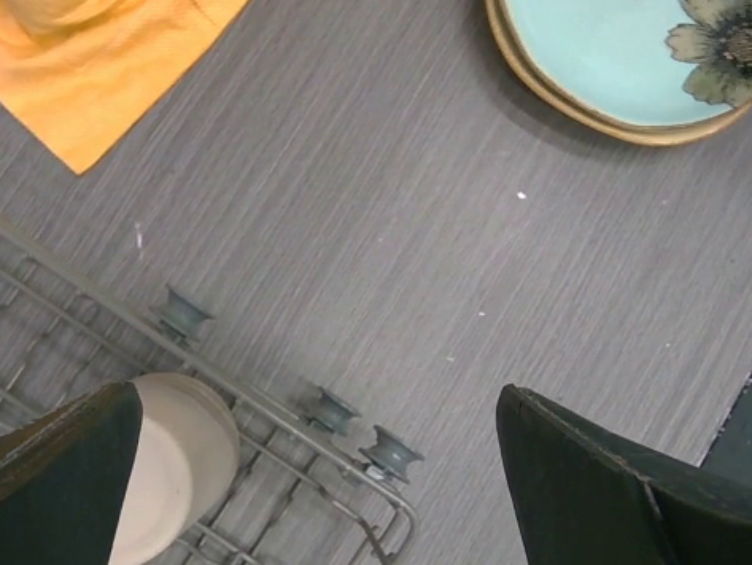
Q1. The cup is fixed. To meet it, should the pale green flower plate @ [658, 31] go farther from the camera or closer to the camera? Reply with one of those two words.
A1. closer

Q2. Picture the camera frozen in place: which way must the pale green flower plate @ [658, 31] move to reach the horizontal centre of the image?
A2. left

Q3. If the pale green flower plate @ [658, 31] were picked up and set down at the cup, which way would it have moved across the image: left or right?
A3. left

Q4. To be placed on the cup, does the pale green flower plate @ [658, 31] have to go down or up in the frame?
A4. down

